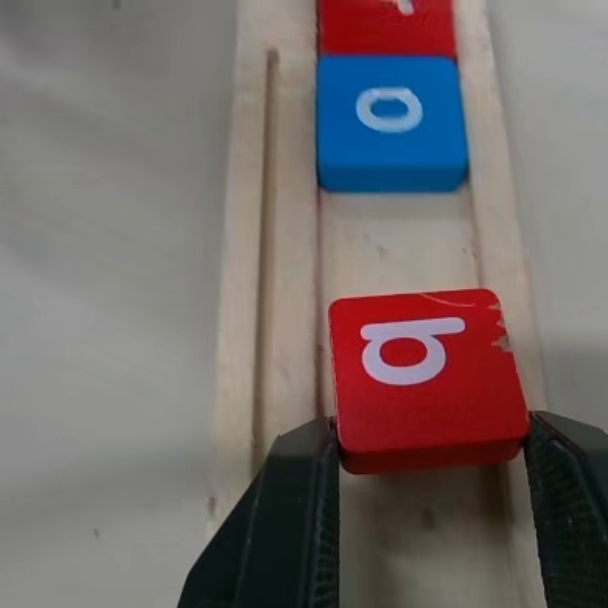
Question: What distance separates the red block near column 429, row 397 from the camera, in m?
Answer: 0.096 m

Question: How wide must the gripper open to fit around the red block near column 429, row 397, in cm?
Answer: 2.9 cm

